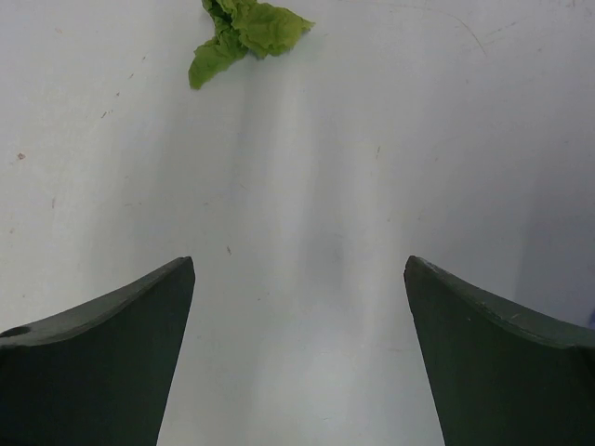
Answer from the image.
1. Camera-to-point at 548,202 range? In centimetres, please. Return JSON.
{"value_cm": 25}
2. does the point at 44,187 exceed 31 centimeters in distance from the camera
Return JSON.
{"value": false}
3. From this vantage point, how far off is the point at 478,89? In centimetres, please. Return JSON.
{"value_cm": 25}
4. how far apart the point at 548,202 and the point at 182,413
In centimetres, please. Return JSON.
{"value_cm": 27}
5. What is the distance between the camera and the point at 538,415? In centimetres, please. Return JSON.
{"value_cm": 7}
